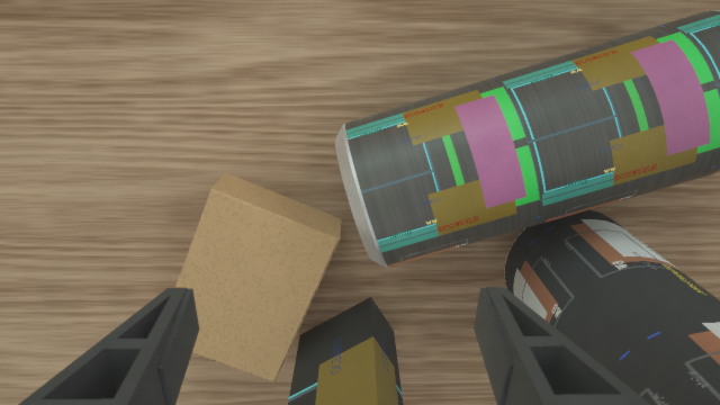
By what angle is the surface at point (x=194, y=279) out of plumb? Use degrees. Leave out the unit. 90
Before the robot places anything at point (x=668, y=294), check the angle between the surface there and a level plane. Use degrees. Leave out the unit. 90
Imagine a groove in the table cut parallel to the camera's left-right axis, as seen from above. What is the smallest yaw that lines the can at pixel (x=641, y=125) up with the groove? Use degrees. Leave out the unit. 17
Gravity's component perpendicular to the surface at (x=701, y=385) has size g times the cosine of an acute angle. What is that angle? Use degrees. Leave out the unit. 90
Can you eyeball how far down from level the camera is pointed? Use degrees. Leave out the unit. 72
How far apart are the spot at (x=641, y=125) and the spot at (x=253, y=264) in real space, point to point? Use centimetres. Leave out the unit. 13.9
